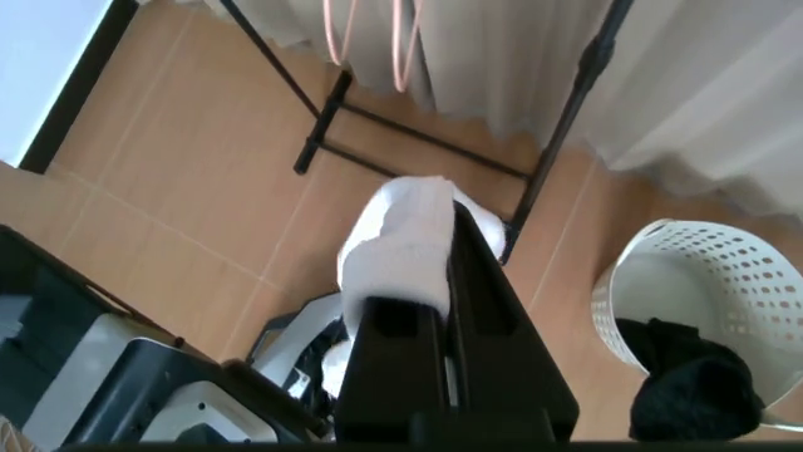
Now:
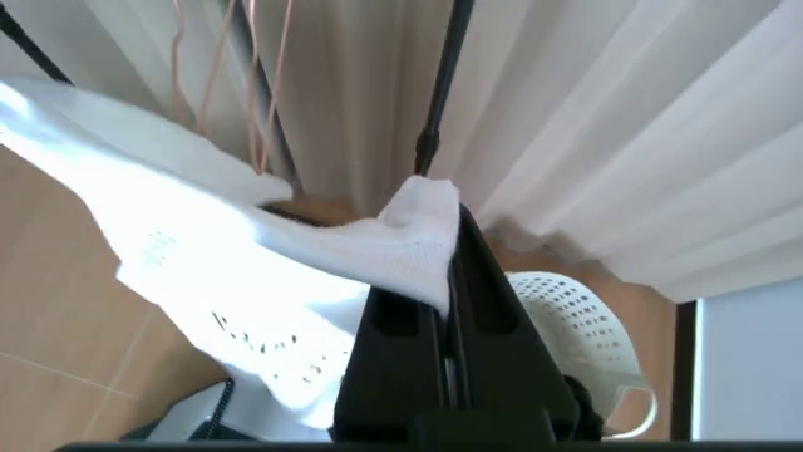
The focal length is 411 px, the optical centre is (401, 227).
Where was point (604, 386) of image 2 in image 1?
[771, 366]
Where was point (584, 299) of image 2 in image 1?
[766, 262]
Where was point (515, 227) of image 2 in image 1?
[681, 167]
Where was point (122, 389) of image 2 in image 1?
[270, 281]
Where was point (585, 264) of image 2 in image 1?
[774, 218]
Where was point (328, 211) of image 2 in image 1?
[462, 132]
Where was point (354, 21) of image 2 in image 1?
out of view
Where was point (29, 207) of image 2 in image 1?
[201, 117]
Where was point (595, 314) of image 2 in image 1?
[779, 282]
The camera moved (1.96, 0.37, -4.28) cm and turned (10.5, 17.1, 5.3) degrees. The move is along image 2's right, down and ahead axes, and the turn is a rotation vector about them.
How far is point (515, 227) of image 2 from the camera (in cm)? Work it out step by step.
Match in image 1: (681, 167)
Lens distortion: small
Without the rotation = (681, 167) rotated by (-10.5, -17.1, -5.3) degrees = (523, 229)
Shift in x = 523 - 515 = 8 px, too small to triangulate
Estimated depth: about 129.9 cm
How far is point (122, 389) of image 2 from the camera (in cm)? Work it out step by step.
Match in image 1: (270, 281)
Lens distortion: small
Without the rotation = (270, 281) rotated by (-10.5, -17.1, -5.3) degrees = (115, 398)
Shift in y = 398 - 389 = 9 px, too small to triangulate
Estimated depth: about 118.1 cm
